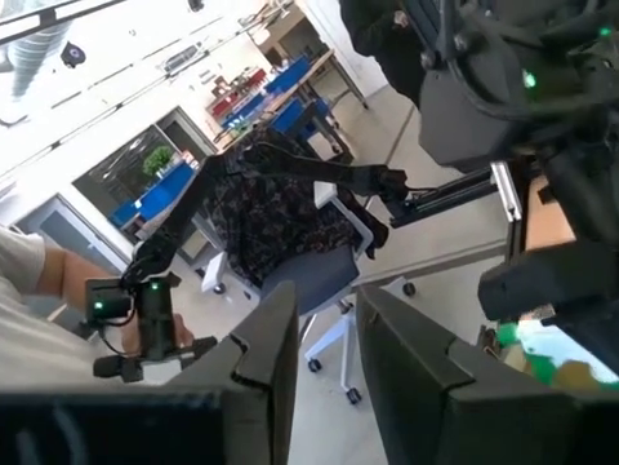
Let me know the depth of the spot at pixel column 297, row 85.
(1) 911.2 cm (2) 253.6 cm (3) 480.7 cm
(3)
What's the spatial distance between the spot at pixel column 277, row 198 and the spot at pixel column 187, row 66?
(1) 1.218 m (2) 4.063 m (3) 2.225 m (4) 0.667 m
(2)
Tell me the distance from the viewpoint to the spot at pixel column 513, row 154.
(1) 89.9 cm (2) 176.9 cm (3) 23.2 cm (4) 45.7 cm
(3)
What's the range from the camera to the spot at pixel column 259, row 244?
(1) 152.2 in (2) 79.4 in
(2)
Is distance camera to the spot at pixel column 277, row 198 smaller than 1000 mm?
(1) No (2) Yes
(1)
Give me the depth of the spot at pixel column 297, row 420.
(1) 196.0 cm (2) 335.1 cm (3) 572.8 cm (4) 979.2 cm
(1)
